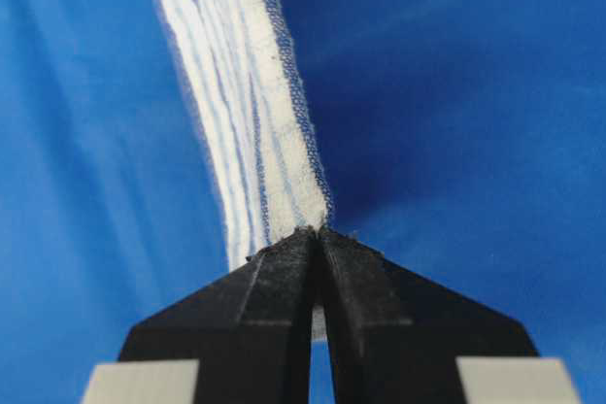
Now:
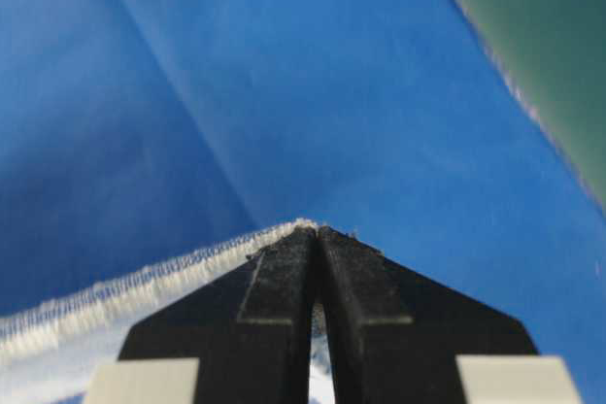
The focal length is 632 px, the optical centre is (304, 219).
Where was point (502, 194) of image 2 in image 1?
out of view
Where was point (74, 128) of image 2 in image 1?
out of view
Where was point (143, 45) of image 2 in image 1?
out of view
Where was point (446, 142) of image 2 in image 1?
out of view
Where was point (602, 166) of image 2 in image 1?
out of view
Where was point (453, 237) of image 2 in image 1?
out of view
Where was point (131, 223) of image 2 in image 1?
out of view
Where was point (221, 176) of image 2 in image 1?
out of view
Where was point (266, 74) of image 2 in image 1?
out of view
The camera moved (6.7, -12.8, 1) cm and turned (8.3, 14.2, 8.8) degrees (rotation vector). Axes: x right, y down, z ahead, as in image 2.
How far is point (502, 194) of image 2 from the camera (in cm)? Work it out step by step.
Same point in image 1: out of view, so can't triangulate
Estimated depth ≈ 33.5 cm
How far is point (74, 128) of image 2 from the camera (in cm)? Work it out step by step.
Same point in image 1: out of view, so can't triangulate
Estimated depth ≈ 33.1 cm
